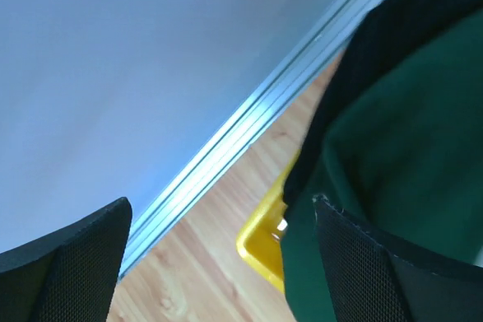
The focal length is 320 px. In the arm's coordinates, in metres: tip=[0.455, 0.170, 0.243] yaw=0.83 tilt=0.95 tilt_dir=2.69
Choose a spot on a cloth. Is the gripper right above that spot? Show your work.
Cloth: pixel (399, 164)
Where the gripper would land: (298, 190)
Gap right in the picture ≈ 0.080 m
Gap up in the picture ≈ 0.023 m
Picture right, in the arm's axes = (cos(yaw), sin(yaw)) = (cos(0.83), sin(0.83)) = (0.675, 0.738)
Picture up, in the arm's axes = (-sin(yaw), cos(yaw)) = (-0.738, 0.675)
Move = gap right × picture right + gap up × picture up = 0.080 × (0.675, 0.738) + 0.023 × (-0.738, 0.675) = (0.037, 0.075) m
Target = tip + move = (0.455, 0.170) + (0.037, 0.075) = (0.492, 0.245) m
Length of the move = √(0.037² + 0.075²) = 0.084 m
Lined up (within 0.02 m)? 0.084 ≥ 0.02, so no
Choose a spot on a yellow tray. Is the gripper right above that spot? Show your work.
Yellow tray: pixel (258, 238)
Where the gripper would land: (298, 190)
Gap right in the picture ≈ -0.033 m
Gap up in the picture ≈ -0.047 m
Picture right, in the arm's axes = (cos(yaw), sin(yaw)) = (cos(0.83), sin(0.83)) = (0.675, 0.738)
Picture up, in the arm's axes = (-sin(yaw), cos(yaw)) = (-0.738, 0.675)
Move = gap right × picture right + gap up × picture up = -0.033 × (0.675, 0.738) + (-0.047) × (-0.738, 0.675) = (0.012, -0.056) m
Target = tip + move = (0.455, 0.170) + (0.012, -0.056) = (0.467, 0.114) m
Length of the move = √(0.012² + (-0.056)²) = 0.057 m
Lined up (within 0.02 m)? 0.057 ≥ 0.02, so no
